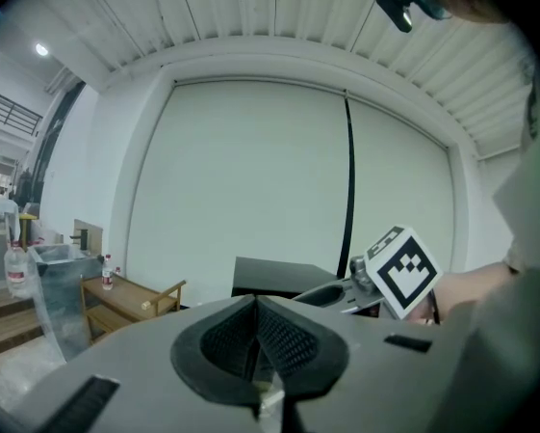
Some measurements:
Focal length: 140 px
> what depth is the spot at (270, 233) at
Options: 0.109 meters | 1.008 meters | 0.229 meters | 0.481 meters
1.008 meters
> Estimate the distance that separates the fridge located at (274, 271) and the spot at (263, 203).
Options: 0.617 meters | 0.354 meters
0.617 meters
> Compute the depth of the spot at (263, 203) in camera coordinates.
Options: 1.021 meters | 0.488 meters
1.021 meters
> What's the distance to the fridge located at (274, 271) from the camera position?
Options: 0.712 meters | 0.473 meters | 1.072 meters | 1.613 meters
0.473 meters
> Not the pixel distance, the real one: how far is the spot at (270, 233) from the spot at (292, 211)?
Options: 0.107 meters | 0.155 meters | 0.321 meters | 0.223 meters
0.223 meters
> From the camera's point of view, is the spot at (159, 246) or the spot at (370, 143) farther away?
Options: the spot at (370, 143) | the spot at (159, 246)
the spot at (370, 143)
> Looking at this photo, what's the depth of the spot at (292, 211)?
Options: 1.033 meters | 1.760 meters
1.033 meters
